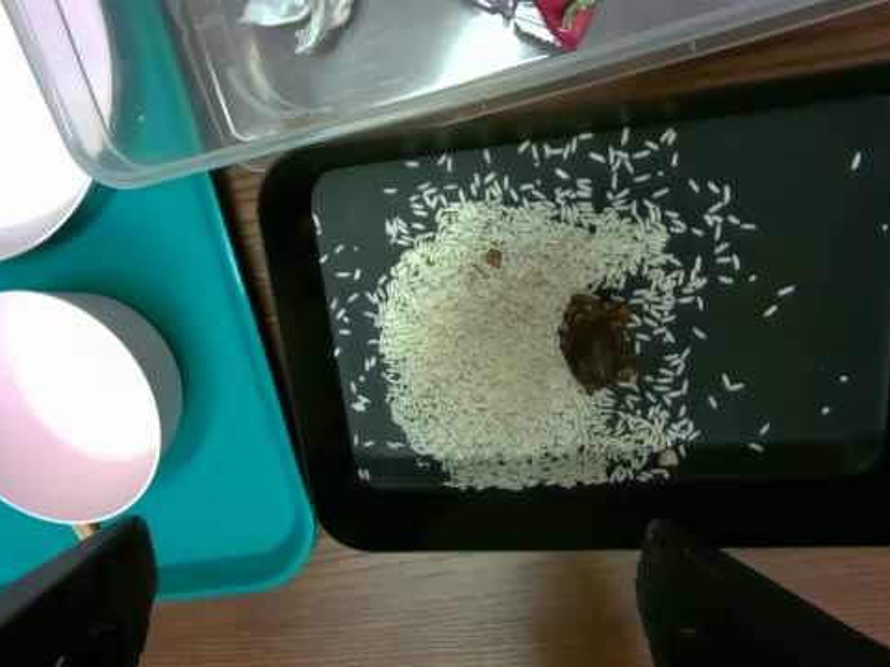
1. How far in the gripper's pointing direction does the black tray at pixel x=887, y=490 lie beyond the fingertips, in mm?
141 mm
2. Sideways, where's the black tray at pixel x=887, y=490 compared to the fingertips, in mm?
218 mm right
